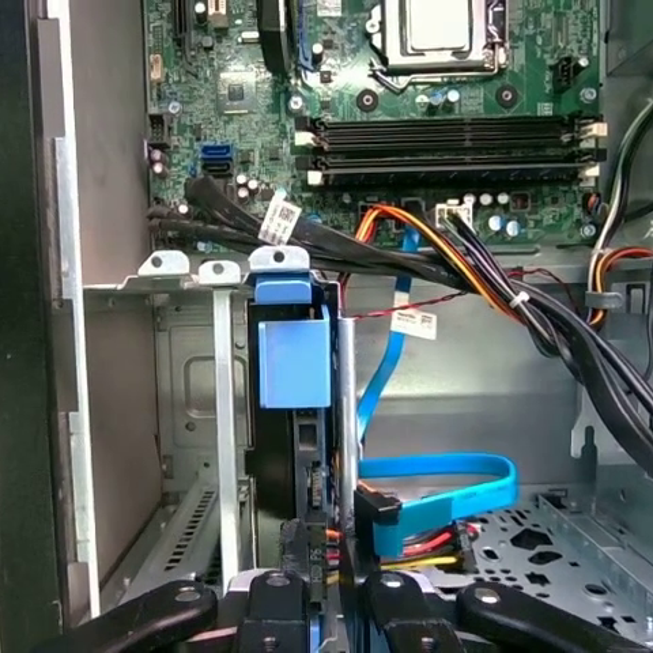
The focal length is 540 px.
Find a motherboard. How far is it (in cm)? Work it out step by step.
Position in the image: (429, 108)
Opposite edges: (148, 124), (603, 124)
Size in pixels = 603 − 148 = 455 px
True size ≈ 23.4 cm
Depth = focal length × true size / size in pixels = 540 × 23.4 / 455 = 27.8 cm
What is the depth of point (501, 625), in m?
0.10
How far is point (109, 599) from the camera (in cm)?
19.3
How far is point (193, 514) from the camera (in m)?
0.27
